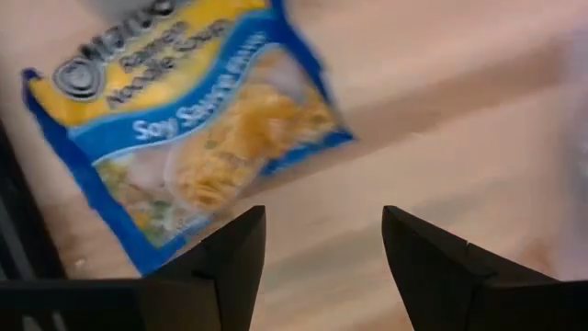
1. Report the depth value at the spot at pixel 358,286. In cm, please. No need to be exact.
Around 19 centimetres
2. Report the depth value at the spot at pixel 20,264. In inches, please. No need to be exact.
Around 6 inches
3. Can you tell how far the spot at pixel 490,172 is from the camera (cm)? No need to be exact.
Around 20 centimetres
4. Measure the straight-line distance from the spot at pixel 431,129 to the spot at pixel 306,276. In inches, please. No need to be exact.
Around 5 inches
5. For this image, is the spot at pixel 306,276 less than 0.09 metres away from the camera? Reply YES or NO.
NO
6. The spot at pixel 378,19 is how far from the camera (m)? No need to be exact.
Around 0.19 metres
